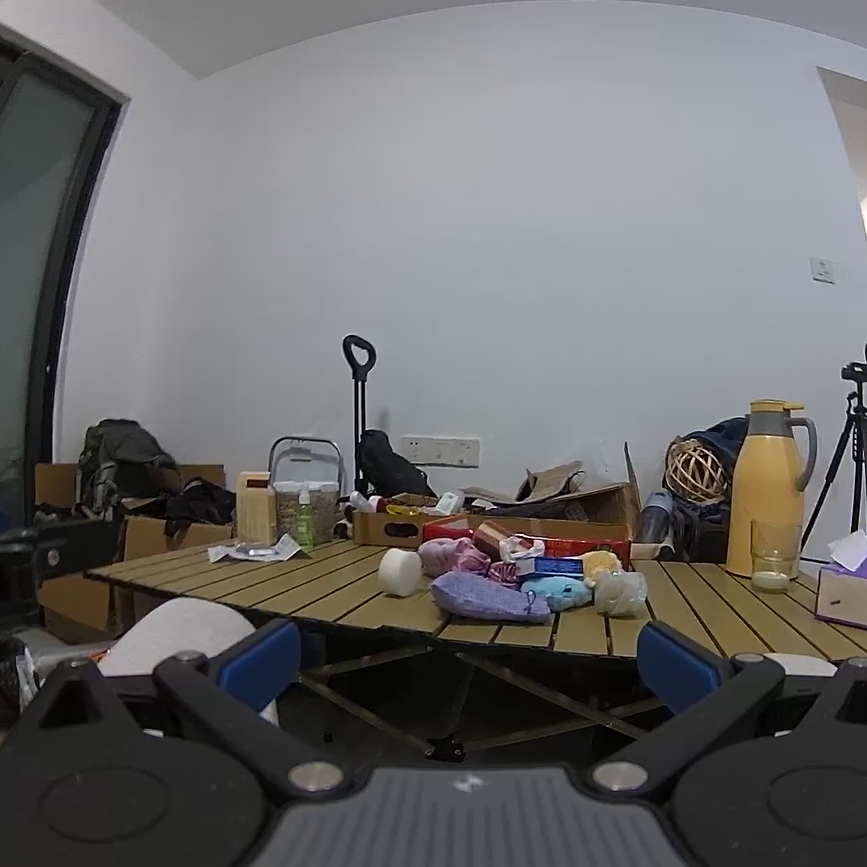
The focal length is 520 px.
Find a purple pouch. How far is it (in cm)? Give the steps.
Location: (486, 597)
Opposite edges: (430, 589), (550, 610)
Size in pixels = √((550 - 430)² + (610 - 589)²) = 122 px
Actual size ≈ 13.6 cm
Depth = focal length · actual size / size in pixels = 520 · 13.6 / 122 = 58.0 cm
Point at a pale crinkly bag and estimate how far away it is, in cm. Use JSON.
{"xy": [622, 592], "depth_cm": 57.8}
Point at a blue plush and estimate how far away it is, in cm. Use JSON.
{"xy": [559, 594], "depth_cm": 61.1}
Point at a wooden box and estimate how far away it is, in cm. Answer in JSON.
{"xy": [254, 509], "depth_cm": 96.4}
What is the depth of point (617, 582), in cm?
58.3
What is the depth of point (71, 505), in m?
1.550
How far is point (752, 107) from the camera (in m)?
1.290
